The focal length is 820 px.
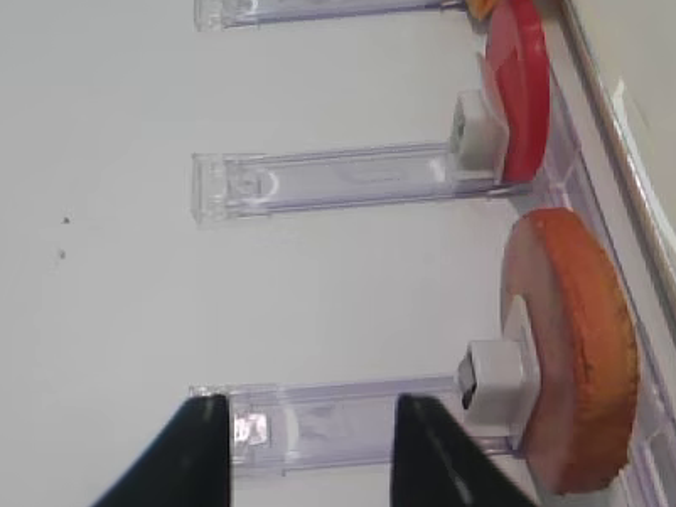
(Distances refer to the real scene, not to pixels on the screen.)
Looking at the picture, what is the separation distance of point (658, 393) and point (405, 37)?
0.761 ft

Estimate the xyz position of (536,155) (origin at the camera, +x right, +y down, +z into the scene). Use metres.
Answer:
(0.085, -0.042, 0.356)

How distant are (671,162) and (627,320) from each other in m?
0.18

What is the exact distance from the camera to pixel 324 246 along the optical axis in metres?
0.38

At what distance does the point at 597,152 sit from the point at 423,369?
14.6 centimetres

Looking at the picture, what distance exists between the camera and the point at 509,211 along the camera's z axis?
0.39m

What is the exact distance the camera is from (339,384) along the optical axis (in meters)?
0.34

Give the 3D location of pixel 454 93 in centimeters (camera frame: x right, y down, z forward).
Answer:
(6.1, -8.4, 43.3)

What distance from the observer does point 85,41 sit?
46.5 centimetres

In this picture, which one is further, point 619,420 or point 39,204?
point 39,204

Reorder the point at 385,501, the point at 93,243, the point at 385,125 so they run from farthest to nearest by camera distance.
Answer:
the point at 385,125 > the point at 93,243 > the point at 385,501

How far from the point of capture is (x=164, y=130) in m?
0.42

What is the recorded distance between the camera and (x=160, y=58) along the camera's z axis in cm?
45.4

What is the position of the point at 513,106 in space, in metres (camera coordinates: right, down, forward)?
(0.075, -0.063, 0.357)

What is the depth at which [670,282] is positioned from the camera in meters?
0.36

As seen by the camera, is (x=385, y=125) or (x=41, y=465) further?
(x=385, y=125)

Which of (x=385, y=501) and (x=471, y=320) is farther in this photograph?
(x=471, y=320)

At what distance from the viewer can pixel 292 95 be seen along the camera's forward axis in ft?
1.43

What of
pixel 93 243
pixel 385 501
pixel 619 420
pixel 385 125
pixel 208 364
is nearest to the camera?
pixel 619 420

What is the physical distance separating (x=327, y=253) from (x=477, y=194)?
78mm

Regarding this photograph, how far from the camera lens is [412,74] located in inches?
17.36

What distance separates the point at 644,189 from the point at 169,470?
33.6 centimetres

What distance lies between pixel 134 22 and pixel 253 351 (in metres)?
0.23
